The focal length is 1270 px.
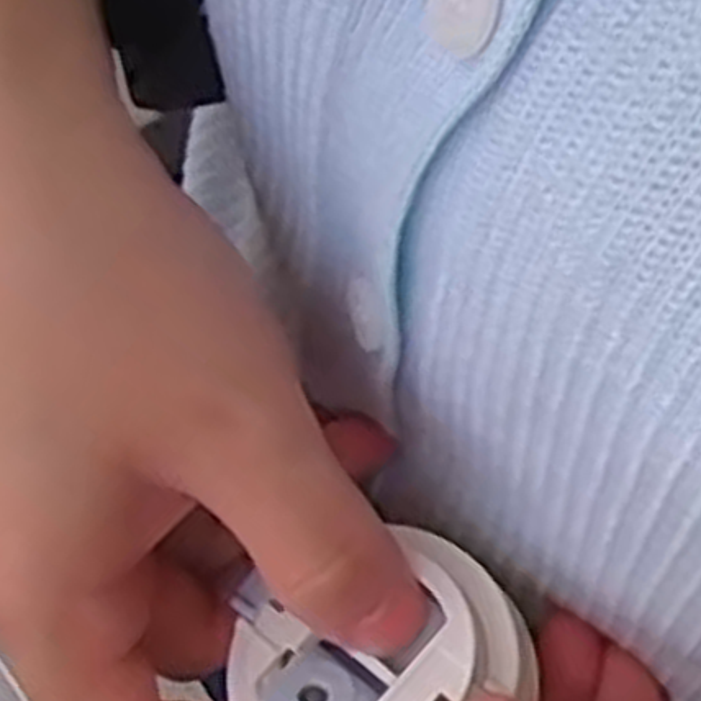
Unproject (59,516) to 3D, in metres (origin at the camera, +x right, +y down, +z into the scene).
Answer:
(-0.045, 0.026, 0.194)

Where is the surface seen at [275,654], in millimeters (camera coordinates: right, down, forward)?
(-13, 53, 218)

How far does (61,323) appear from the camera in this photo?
191 millimetres

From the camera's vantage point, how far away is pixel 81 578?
0.197m

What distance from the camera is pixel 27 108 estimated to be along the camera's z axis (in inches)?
7.50

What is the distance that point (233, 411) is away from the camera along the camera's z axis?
0.194 meters

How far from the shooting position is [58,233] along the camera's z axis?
19.0cm

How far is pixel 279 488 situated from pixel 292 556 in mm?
11

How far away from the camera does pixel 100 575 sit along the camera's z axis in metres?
0.198

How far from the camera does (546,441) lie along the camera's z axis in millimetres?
233

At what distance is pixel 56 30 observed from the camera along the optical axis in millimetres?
198

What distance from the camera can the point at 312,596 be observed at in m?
0.198

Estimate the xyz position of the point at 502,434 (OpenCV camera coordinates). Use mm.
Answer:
(27, 16, 233)
